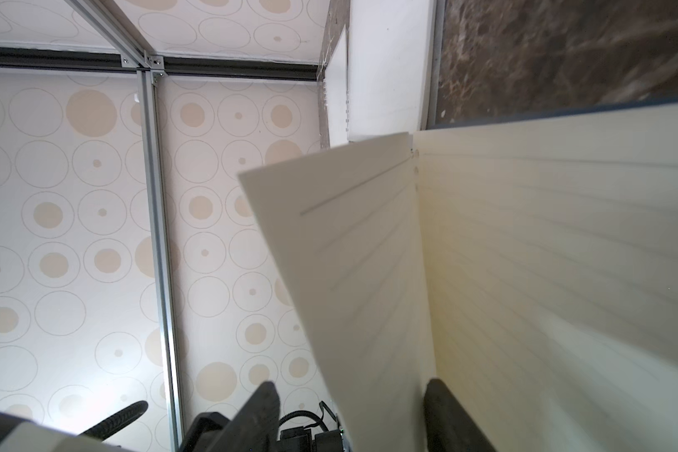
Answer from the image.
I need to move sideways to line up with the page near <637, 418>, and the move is 0.074 meters right.
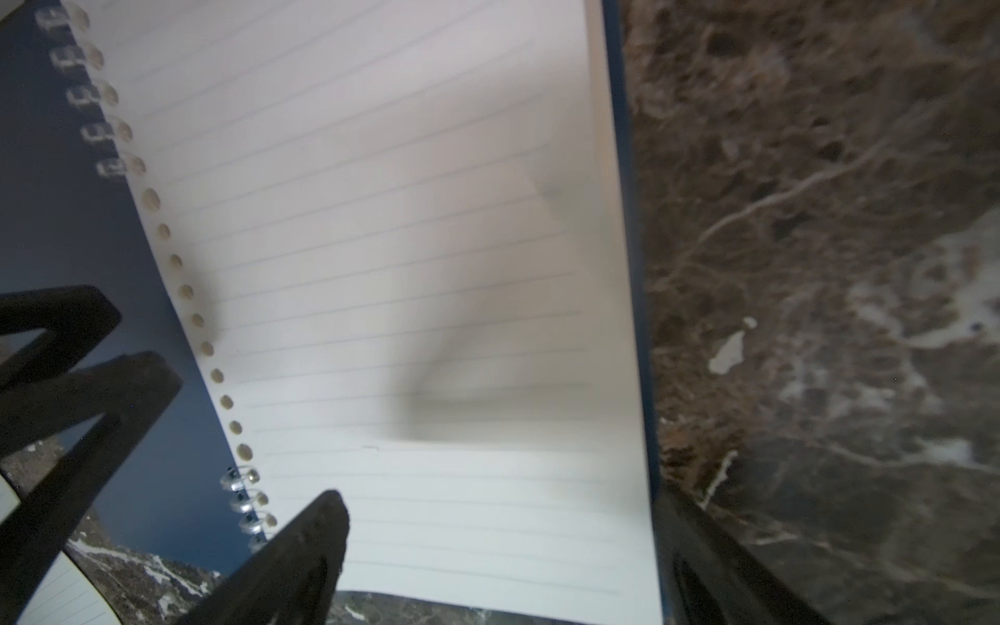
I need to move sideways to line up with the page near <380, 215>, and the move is 0.033 meters left.
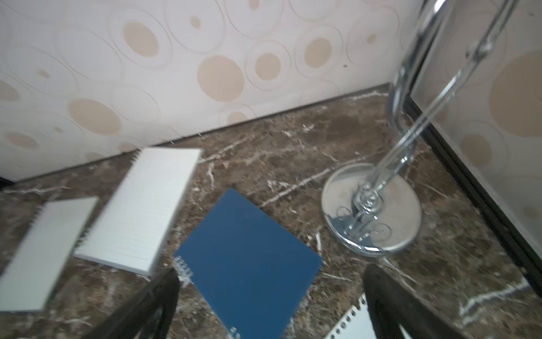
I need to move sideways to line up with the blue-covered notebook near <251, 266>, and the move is 0.031 meters left.
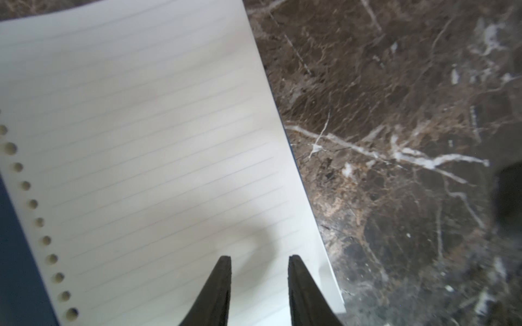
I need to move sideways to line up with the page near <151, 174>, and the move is 0.064 meters left.
